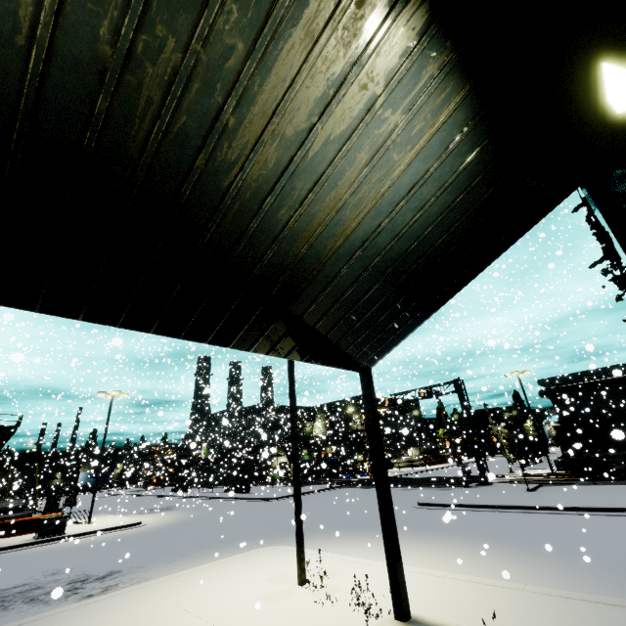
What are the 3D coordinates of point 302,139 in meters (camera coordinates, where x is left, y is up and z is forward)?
(0.12, 2.10, 3.78)

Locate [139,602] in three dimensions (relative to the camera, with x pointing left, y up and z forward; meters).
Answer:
(4.76, -7.92, 8.58)

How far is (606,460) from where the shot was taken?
2548cm

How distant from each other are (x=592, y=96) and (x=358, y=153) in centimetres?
270

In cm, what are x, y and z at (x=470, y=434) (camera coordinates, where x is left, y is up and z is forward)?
(-1398, -1078, 2770)

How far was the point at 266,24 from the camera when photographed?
2939 mm

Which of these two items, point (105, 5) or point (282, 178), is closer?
point (105, 5)

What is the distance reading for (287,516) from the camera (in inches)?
835

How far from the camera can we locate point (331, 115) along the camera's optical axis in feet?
12.1

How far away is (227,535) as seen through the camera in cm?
1716

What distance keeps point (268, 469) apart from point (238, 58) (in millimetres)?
66231

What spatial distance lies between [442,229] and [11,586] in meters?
19.1

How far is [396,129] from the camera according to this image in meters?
4.10

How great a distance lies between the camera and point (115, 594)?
9203mm

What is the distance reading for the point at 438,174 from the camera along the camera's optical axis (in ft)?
15.9

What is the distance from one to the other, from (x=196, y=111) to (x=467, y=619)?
9738mm

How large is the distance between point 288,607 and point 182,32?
34.7 ft

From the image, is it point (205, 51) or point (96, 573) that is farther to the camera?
point (96, 573)

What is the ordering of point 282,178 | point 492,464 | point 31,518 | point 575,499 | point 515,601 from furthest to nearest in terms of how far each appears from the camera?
1. point 492,464
2. point 31,518
3. point 575,499
4. point 515,601
5. point 282,178

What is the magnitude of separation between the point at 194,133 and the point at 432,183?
139 inches

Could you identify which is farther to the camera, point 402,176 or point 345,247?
point 345,247

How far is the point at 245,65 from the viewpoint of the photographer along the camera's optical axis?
3094 mm

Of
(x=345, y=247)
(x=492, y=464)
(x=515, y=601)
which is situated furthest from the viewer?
(x=492, y=464)
